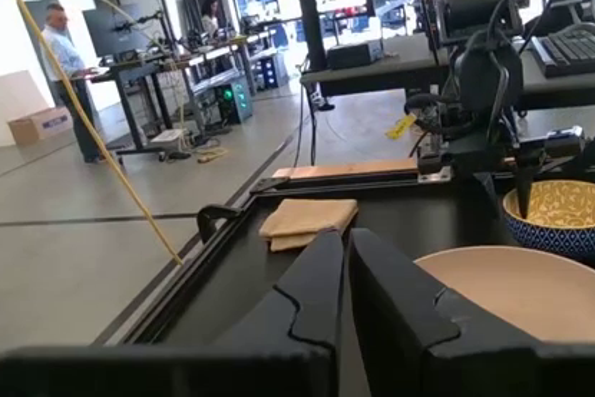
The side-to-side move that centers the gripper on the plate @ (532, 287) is 20.0 centimetres right.
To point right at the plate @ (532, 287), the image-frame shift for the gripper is down.
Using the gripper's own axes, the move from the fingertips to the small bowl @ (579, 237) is 26.5 centimetres right, 16.4 centimetres down and 31.8 centimetres forward.
